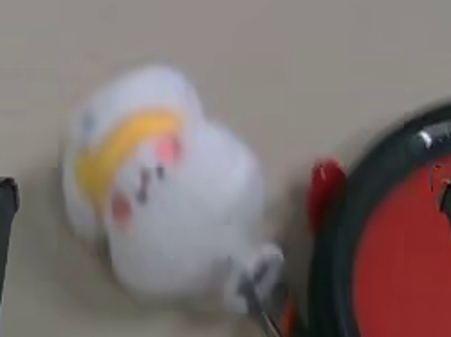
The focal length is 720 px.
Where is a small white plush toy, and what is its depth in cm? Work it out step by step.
Position in the image: (163, 184)
Edges: (88, 101), (245, 287)
Size in the image = sqrt((245 - 88)^2 + (287 - 101)^2) = 243 px
True size: about 6.6 cm
Distance = focal length * true size / size in the image = 720 * 6.6 / 243 = 19.6 cm
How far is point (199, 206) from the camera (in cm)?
17.8
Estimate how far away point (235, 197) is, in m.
0.18
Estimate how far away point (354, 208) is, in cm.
21.0
